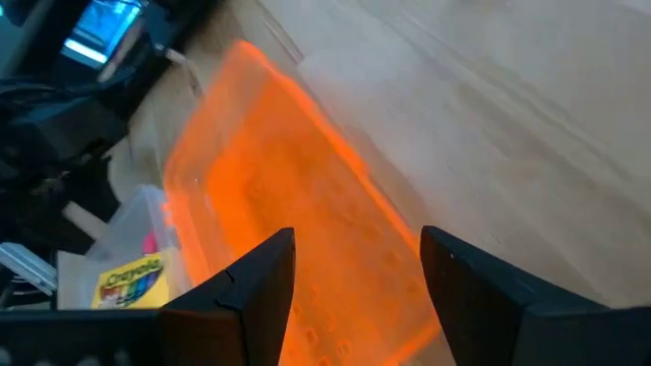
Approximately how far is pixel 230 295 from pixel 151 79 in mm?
395

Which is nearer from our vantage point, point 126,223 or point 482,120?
point 482,120

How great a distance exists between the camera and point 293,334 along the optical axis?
0.626 ft

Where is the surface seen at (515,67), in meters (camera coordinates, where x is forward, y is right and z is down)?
(0.159, 0.088, -0.057)

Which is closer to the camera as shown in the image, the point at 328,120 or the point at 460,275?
the point at 460,275

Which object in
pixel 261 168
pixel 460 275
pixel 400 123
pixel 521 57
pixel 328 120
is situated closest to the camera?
pixel 460 275

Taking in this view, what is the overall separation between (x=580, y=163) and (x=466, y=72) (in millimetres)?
70

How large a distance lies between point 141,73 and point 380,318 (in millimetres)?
368

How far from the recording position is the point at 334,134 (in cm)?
21.1

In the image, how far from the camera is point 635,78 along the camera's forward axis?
0.432ft

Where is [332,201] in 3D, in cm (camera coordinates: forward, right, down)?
(19.8, 0.0, 1.0)

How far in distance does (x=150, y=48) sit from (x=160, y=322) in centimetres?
40.4

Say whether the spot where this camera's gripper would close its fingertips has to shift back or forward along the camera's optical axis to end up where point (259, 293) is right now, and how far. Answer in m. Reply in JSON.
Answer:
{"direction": "back", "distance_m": 0.042}

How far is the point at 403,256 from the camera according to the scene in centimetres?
16.4

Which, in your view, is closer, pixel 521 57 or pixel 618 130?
pixel 618 130

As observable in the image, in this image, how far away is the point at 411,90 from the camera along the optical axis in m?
0.189

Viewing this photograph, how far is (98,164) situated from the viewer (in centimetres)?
29.4

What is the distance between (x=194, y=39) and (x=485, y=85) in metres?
0.317

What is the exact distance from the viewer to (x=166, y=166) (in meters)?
0.315

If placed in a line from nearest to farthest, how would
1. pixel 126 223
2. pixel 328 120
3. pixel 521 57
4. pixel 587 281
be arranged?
pixel 587 281, pixel 521 57, pixel 328 120, pixel 126 223

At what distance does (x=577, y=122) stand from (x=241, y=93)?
0.231m

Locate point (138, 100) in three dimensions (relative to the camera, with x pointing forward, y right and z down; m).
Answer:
(0.391, -0.230, -0.101)

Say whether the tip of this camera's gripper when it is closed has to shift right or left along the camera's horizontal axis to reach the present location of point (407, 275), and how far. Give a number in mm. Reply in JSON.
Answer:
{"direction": "right", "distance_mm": 26}

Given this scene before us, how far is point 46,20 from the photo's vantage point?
575mm

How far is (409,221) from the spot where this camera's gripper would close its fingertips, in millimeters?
67

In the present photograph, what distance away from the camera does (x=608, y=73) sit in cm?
13.7

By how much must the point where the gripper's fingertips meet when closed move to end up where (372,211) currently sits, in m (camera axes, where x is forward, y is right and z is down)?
(0.071, 0.011, -0.004)
